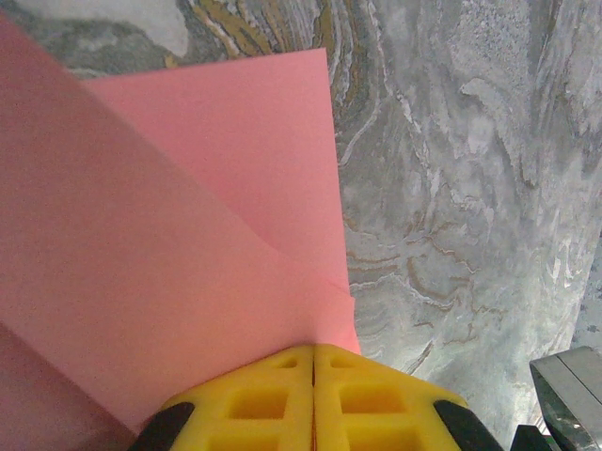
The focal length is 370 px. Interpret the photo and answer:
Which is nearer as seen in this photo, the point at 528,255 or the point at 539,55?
the point at 539,55

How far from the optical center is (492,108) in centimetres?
14.5

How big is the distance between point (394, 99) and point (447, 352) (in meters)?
0.123

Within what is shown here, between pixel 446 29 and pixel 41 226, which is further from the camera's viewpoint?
pixel 446 29

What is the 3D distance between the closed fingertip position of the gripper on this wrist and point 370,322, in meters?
0.029

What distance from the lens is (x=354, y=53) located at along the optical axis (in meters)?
0.084

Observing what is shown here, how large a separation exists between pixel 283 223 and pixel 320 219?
0.011m

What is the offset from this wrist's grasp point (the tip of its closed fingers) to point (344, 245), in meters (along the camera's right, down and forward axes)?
(0.009, -0.030, 0.002)

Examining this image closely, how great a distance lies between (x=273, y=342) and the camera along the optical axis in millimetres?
81

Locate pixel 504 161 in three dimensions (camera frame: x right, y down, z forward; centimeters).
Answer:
(9.1, -3.0, 16.7)

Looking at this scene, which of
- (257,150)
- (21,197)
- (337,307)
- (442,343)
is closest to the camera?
(21,197)

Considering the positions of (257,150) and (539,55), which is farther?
(539,55)

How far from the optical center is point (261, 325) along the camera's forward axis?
7.8 cm

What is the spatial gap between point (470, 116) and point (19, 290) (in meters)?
0.138

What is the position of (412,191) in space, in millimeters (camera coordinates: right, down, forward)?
(33, -11, 115)

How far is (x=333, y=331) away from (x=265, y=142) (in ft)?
0.172

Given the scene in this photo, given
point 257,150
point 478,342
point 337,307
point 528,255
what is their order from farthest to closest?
point 528,255 → point 478,342 → point 337,307 → point 257,150

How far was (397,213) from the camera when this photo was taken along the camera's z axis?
0.367 feet

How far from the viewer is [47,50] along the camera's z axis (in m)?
0.046

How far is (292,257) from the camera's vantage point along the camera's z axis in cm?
8.2

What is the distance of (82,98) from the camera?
4.8 cm

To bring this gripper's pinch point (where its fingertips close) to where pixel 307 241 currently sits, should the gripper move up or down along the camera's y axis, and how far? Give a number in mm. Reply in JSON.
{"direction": "up", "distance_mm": 31}

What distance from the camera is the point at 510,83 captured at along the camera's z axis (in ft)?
0.502

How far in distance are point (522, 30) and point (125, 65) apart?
6.37 inches

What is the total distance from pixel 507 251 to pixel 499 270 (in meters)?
0.013

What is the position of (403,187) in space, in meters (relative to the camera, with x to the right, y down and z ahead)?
(0.029, -0.012, 0.111)

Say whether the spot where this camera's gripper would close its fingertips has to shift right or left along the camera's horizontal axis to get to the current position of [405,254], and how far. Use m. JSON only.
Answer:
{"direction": "right", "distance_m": 0.031}
